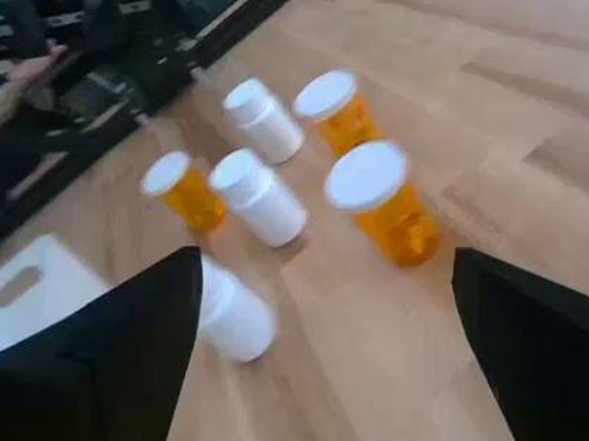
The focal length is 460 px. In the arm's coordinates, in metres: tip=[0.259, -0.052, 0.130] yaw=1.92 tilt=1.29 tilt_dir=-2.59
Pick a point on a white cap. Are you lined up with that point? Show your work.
White cap: at (365, 177)
Going straight down, the gripper lands: below the picture
Offset right in the picture ≈ -0.015 m
Offset up in the picture ≈ 0.118 m
Picture right, in the arm's axes = (cos(yaw), sin(yaw)) = (cos(1.92), sin(1.92)) = (-0.342, 0.940)
Picture up, in the arm's axes = (-sin(yaw), cos(yaw)) = (-0.940, -0.342)
Move = offset right × picture right + offset up × picture up = -0.015 × (-0.342, 0.940) + 0.118 × (-0.940, -0.342) = (-0.106, -0.054) m
New position = tip + move = (0.259, -0.052) + (-0.106, -0.054) = (0.153, -0.106) m
Distance to move = √((-0.106)² + (-0.054)²) = 0.119 m
Lined up (within 0.02 m)? 0.119 ≥ 0.02, so no
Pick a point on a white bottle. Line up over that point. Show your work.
White bottle: at (248, 184)
Going straight down, the gripper lands: below the picture
Offset right in the picture ≈ -0.097 m
Offset up in the picture ≈ 0.166 m
Picture right, in the arm's axes = (cos(yaw), sin(yaw)) = (cos(1.92), sin(1.92)) = (-0.342, 0.940)
Picture up, in the arm's axes = (-sin(yaw), cos(yaw)) = (-0.940, -0.342)
Move = offset right × picture right + offset up × picture up = -0.097 × (-0.342, 0.940) + 0.166 × (-0.940, -0.342) = (-0.123, -0.148) m
New position = tip + move = (0.259, -0.052) + (-0.123, -0.148) = (0.136, -0.200) m
Distance to move = √((-0.123)² + (-0.148)²) = 0.192 m
Lined up already (within 0.02 m)? 0.192 ≥ 0.02, so no
